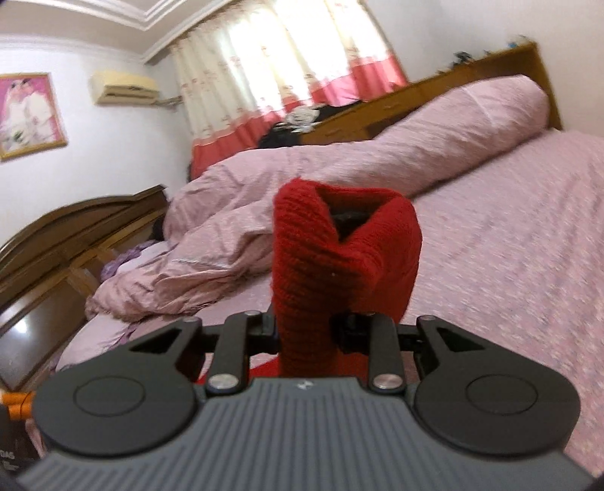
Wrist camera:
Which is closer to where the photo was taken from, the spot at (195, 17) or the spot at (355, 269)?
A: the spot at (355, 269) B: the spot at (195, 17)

A: the spot at (355, 269)

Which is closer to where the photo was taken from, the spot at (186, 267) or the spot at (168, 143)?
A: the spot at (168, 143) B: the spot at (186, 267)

B: the spot at (186, 267)

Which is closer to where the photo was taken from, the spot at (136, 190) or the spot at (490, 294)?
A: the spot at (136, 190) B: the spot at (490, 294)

B: the spot at (490, 294)

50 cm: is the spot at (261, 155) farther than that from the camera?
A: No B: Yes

B: Yes

